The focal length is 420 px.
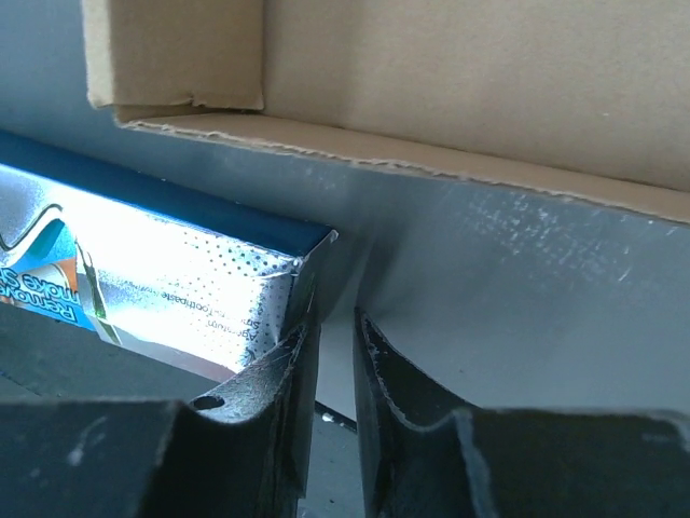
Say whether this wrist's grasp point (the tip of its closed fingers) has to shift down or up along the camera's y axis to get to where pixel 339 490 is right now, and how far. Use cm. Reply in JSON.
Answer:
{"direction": "down", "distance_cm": 7.6}

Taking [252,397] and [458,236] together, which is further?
[458,236]

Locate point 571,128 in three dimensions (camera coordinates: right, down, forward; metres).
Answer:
(0.062, -0.037, 0.115)

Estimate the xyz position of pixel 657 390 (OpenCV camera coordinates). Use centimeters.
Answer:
(10.3, 4.2, 13.8)

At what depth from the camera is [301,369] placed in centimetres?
10.4

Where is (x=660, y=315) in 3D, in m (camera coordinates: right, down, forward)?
(0.098, 0.017, 0.130)

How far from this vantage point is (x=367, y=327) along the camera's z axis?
0.414 ft

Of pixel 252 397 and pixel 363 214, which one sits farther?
pixel 363 214

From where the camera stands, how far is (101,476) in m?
0.030

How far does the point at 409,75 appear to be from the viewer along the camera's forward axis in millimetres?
119

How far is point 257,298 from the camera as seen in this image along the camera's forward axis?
111 mm

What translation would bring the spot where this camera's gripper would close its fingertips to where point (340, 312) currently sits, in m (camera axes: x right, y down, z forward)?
(0.002, -0.003, 0.001)

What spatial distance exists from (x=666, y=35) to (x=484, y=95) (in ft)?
0.147

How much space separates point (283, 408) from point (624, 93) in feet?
0.380

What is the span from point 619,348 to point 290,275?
0.109m

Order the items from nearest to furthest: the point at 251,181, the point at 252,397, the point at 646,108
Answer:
the point at 252,397 → the point at 646,108 → the point at 251,181

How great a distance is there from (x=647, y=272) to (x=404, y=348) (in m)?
0.079

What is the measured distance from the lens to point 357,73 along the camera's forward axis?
4.76 inches

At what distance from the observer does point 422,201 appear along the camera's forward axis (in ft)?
0.435

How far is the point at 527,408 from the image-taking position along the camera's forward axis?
5.87 inches

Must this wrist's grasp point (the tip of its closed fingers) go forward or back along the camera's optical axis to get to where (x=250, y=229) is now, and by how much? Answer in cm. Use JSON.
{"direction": "back", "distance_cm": 2.9}

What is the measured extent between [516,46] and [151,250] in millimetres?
111

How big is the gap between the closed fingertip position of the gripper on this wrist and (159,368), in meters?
0.080

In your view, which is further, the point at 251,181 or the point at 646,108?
the point at 251,181

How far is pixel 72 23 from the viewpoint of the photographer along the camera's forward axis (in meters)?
0.135

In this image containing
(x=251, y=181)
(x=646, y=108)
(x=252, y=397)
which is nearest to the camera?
(x=252, y=397)

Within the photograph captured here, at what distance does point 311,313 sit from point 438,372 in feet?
0.167
